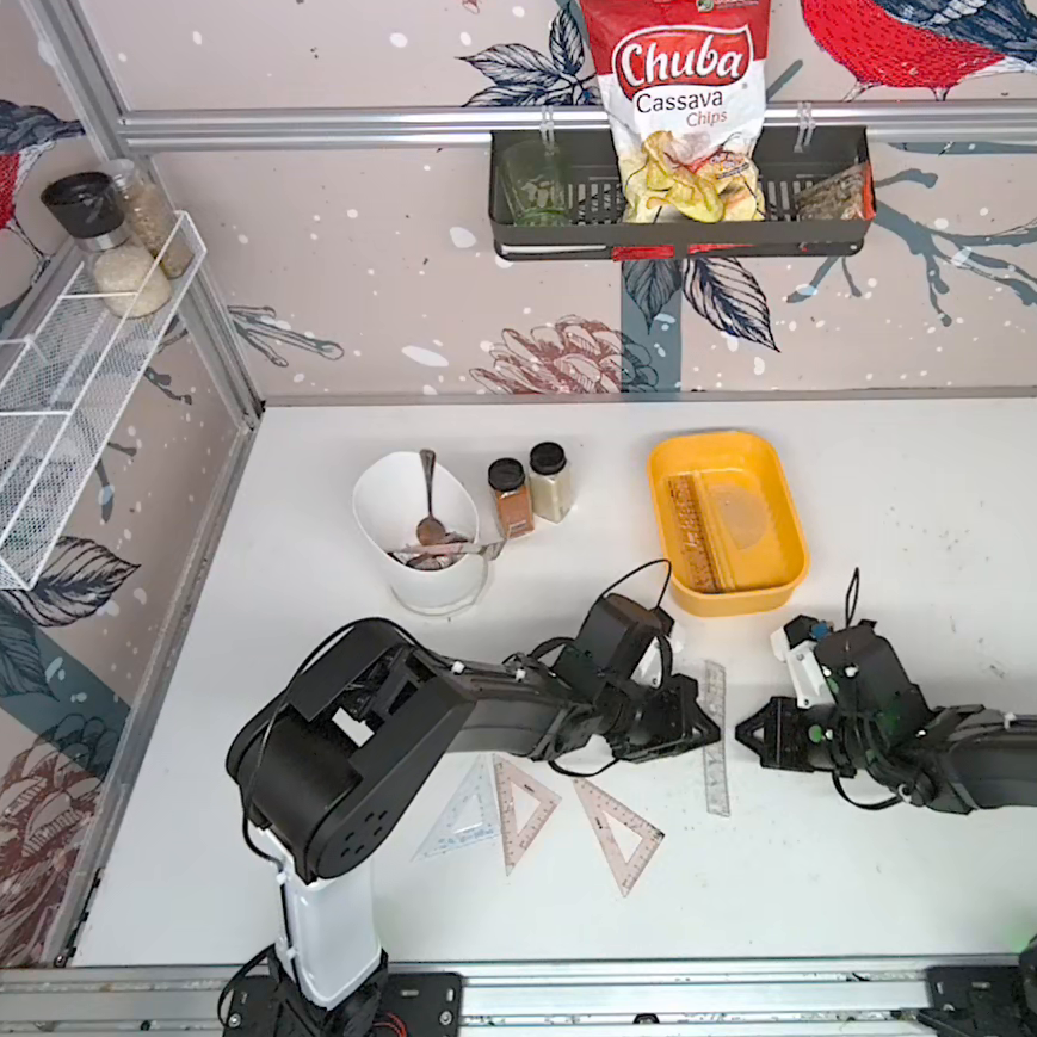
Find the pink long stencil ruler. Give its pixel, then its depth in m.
(691, 511), 1.094 m
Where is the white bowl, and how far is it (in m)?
(446, 578), 0.940 m
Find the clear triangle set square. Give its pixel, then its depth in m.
(448, 838), 0.850 m
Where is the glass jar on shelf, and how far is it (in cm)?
(150, 215), 86.3 cm
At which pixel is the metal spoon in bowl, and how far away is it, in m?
(431, 531), 1.025 m
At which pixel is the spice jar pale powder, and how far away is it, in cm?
(551, 482), 103.6 cm
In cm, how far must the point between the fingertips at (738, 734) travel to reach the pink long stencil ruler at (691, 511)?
29.4
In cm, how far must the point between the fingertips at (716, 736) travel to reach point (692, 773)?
4.5
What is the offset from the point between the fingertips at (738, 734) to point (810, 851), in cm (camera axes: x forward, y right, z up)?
-6.2, 6.2, -9.5
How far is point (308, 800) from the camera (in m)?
0.482
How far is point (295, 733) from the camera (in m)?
0.508
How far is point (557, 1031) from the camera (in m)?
0.748
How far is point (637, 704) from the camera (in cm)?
80.9
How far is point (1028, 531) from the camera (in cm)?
108.8
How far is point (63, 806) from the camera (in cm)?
87.7
